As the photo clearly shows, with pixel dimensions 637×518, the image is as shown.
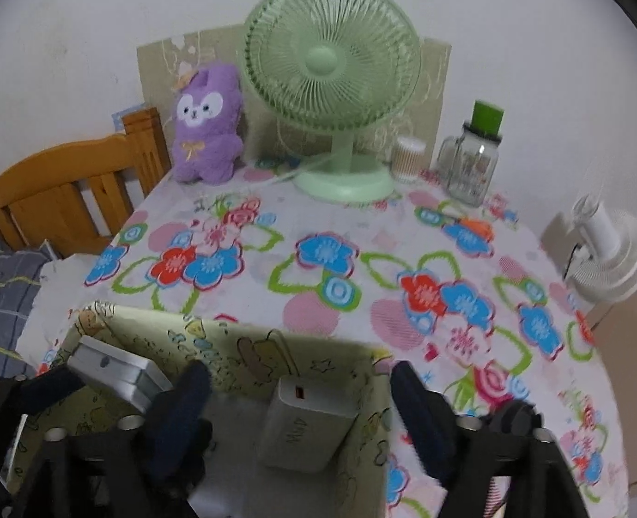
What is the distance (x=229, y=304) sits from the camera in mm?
273

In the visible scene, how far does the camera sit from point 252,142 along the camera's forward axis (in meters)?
0.530

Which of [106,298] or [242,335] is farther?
[106,298]

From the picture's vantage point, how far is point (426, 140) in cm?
52.4

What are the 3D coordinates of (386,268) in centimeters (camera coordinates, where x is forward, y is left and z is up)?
(32.3, -7.9, -1.0)

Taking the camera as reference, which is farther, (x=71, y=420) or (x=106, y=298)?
(x=106, y=298)

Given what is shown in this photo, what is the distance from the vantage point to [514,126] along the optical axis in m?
0.473

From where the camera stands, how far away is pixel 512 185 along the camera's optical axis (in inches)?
22.46

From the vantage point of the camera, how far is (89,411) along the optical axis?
0.125 m

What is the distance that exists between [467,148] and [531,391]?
37.5 centimetres

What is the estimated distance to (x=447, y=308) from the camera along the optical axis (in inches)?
11.07

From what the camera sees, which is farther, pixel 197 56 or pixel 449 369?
pixel 197 56

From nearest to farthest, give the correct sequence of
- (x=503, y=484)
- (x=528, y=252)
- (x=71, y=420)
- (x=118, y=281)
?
(x=71, y=420) → (x=503, y=484) → (x=118, y=281) → (x=528, y=252)

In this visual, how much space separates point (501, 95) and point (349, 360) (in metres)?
0.621

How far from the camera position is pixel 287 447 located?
0.452ft

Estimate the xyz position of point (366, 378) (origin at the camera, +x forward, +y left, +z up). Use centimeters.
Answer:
(14.0, -2.6, -6.2)

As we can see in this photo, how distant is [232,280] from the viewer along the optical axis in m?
0.298

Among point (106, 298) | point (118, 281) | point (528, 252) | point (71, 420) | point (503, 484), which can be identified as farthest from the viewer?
point (528, 252)

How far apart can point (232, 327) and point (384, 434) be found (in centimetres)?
9.2

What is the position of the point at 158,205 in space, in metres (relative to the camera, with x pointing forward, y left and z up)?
(0.419, 0.266, 0.097)

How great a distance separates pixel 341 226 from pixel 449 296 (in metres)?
0.166

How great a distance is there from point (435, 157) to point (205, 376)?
0.599 metres

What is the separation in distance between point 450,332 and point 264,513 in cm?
23.2
